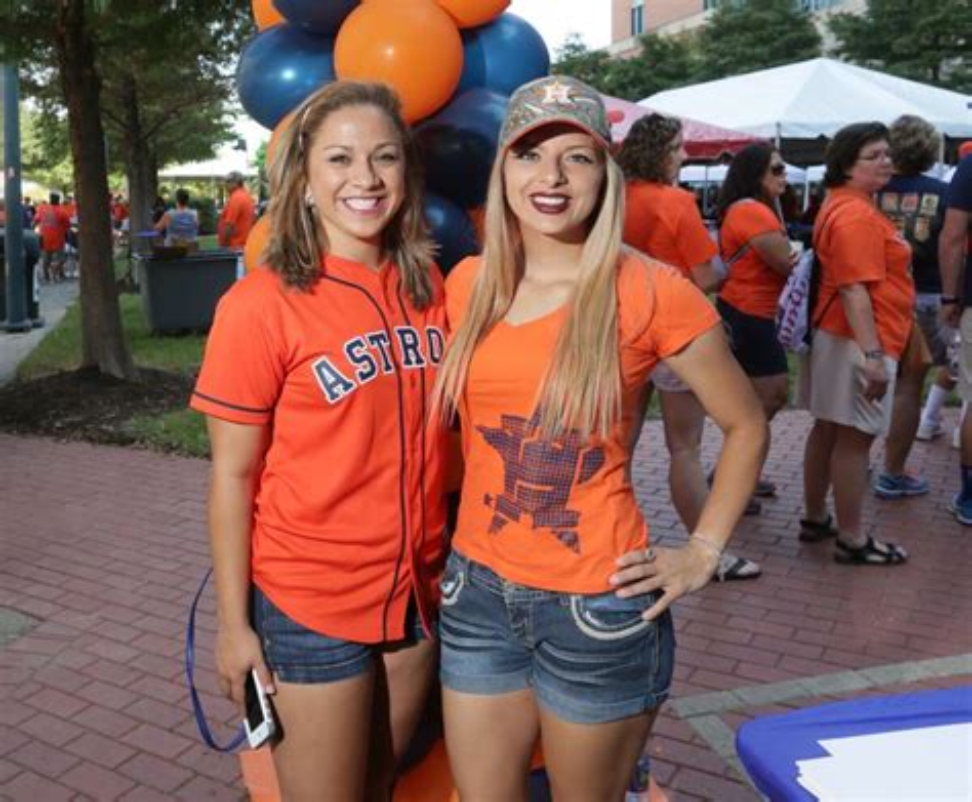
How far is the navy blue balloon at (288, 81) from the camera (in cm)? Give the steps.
Opposite edges: (244, 110), (332, 39)
Real size ≈ 29.9 cm
Apparent size = √((332 − 244)² + (110 − 39)²) = 113 px
Focal length ≈ 1030 px
Distance = focal length × real size / apparent size = 1030 × 29.9 / 113 = 272.5 cm
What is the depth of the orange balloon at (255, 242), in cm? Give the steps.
Opposite edges: (267, 213), (247, 272)
Real size ≈ 15.3 cm
Apparent size = √((267 − 247)² + (272 − 213)²) = 62 px
Distance = focal length × real size / apparent size = 1030 × 15.3 / 62 = 254.2 cm
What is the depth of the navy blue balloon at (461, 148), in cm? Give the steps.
Opposite edges: (486, 88), (457, 205)
Real size ≈ 30.4 cm
Apparent size = √((486 − 457)² + (205 − 88)²) = 121 px
Distance = focal length × real size / apparent size = 1030 × 30.4 / 121 = 258.8 cm
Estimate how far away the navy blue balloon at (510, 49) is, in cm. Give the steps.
Opposite edges: (464, 55), (549, 55)
Real size ≈ 23.4 cm
Apparent size = 549 − 464 = 85 px
Distance = focal length × real size / apparent size = 1030 × 23.4 / 85 = 283.6 cm
